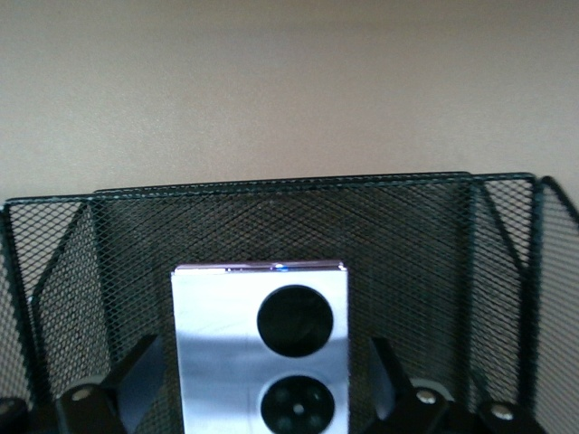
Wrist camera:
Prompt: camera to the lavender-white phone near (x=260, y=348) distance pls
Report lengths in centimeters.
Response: Around 14.8 cm.

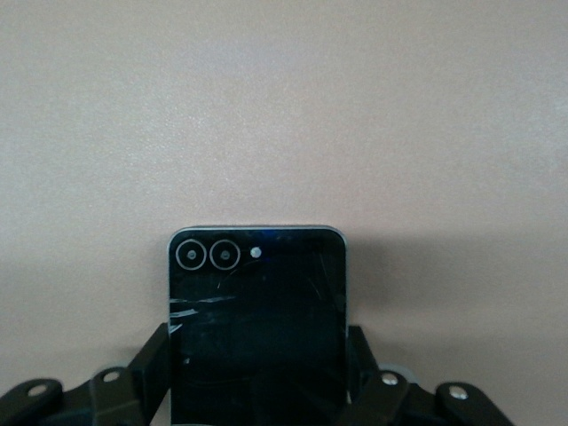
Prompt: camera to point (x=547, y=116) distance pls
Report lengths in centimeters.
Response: Around 15.0 cm.

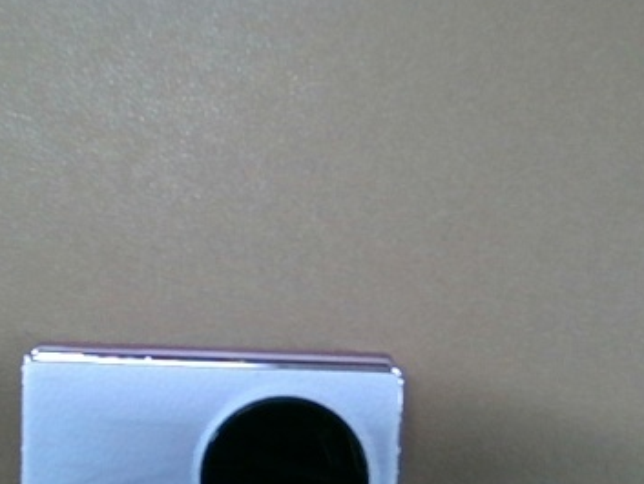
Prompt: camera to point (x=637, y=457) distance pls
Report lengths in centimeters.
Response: Around 15.6 cm.

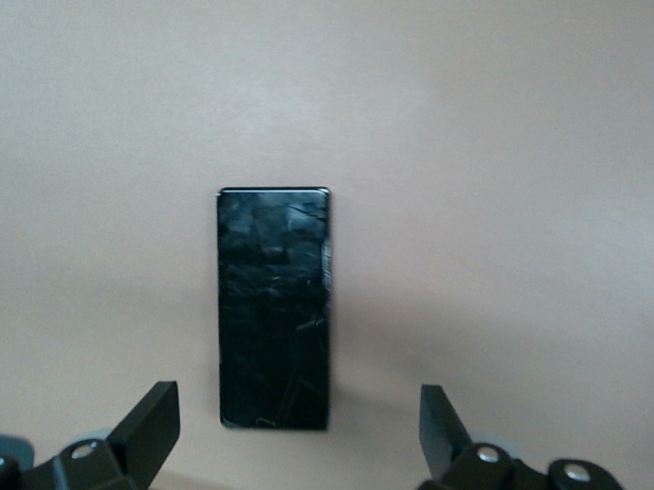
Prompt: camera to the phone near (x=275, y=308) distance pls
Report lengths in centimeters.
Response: Around 26.2 cm.

